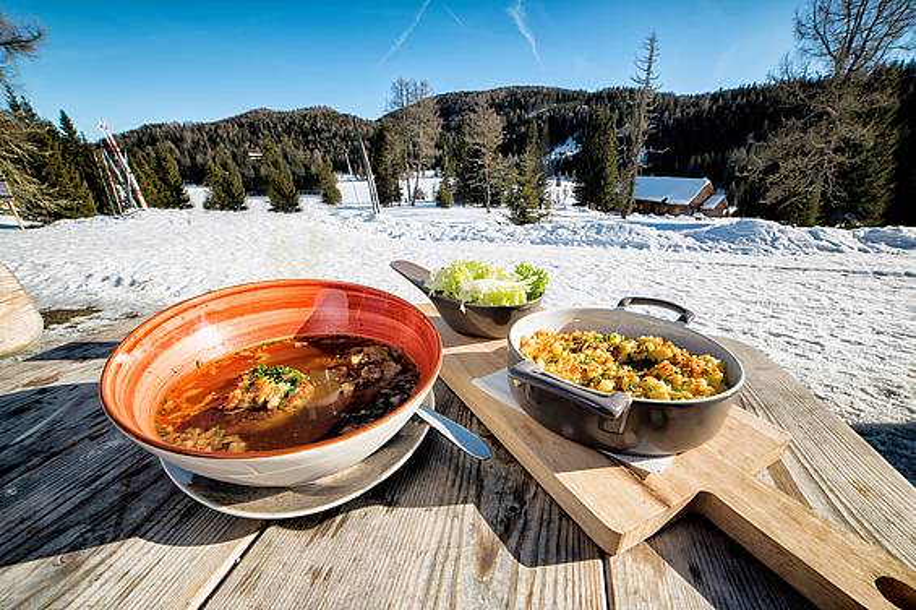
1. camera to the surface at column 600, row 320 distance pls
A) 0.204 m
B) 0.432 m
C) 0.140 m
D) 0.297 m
B)
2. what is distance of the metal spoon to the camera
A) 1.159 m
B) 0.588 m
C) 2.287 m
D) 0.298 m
D)
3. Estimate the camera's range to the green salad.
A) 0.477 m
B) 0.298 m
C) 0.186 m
A)
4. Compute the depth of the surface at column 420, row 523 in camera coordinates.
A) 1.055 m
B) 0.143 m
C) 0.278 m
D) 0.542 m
C)
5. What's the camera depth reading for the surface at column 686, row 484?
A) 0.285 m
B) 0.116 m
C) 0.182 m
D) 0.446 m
A)
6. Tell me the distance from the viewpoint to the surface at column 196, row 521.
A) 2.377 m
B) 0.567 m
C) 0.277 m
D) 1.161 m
C)
